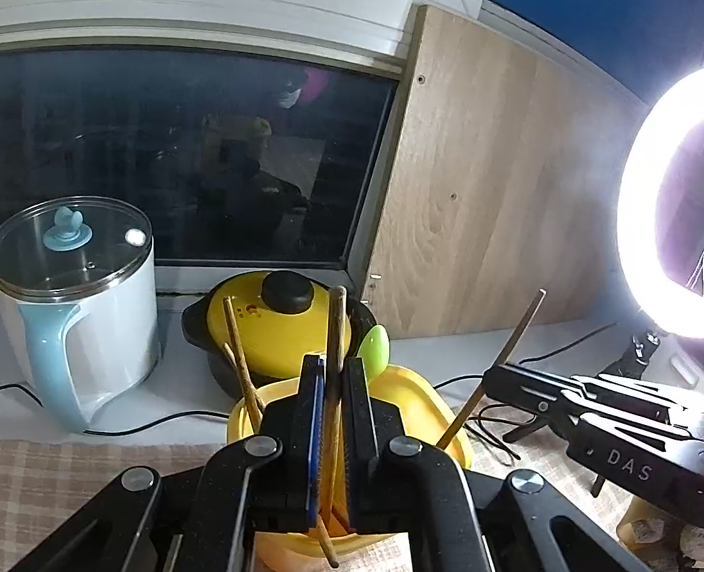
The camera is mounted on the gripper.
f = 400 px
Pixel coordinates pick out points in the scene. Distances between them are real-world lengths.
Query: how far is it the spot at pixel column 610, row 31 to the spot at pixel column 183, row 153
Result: Approx. 0.726 m.
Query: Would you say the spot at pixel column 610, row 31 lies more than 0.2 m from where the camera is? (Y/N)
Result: Y.
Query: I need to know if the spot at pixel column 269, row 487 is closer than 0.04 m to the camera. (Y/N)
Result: N.
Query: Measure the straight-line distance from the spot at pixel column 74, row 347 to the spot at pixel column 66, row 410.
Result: Approx. 0.052 m.
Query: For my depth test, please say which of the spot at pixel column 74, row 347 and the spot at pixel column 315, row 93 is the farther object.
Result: The spot at pixel column 315, row 93.
